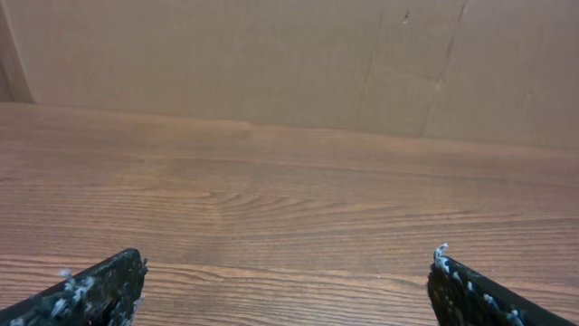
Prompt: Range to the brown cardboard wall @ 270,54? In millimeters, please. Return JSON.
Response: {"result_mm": 556}

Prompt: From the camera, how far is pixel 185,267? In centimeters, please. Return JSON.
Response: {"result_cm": 29.1}

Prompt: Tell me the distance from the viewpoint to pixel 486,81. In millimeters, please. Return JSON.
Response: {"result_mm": 588}

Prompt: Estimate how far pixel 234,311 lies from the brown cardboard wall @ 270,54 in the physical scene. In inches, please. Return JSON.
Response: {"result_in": 17.7}

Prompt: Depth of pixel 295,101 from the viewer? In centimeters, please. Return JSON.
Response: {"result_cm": 60.4}

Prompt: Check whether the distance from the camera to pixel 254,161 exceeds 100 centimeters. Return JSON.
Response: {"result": false}

